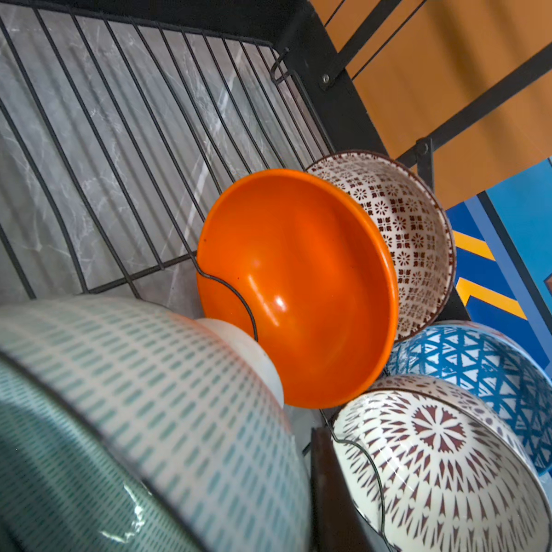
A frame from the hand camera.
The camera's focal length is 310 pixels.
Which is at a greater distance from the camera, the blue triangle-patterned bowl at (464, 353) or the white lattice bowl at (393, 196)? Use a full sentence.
In terms of distance to the camera, between the blue triangle-patterned bowl at (464, 353) and the white lattice bowl at (393, 196) the larger belongs to the blue triangle-patterned bowl.

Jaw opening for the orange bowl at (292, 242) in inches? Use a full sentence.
In reality, the orange bowl at (292, 242) is 4.1 inches wide.

